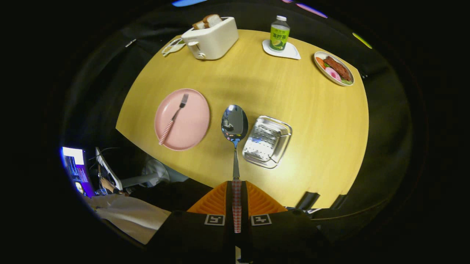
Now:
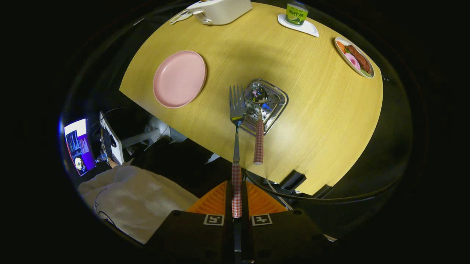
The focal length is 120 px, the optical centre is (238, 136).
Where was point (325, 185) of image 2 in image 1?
[339, 195]
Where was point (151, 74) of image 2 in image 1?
[151, 113]
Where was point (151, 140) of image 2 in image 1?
[150, 184]
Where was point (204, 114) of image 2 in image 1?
[212, 153]
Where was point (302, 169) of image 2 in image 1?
[313, 189]
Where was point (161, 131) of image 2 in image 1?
[160, 175]
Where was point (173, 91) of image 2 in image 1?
[177, 132]
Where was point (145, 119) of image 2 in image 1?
[142, 163]
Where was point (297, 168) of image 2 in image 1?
[308, 189]
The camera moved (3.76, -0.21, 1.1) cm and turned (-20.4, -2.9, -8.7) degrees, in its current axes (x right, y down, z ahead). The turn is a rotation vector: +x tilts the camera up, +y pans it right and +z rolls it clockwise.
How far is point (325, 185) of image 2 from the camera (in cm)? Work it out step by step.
Match in image 1: (339, 195)
Lens distortion: too large to triangulate
Depth ≈ 31.3 cm
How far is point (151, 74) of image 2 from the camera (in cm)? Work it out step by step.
Match in image 1: (151, 113)
Lens distortion: too large to triangulate
Depth ≈ 30.3 cm
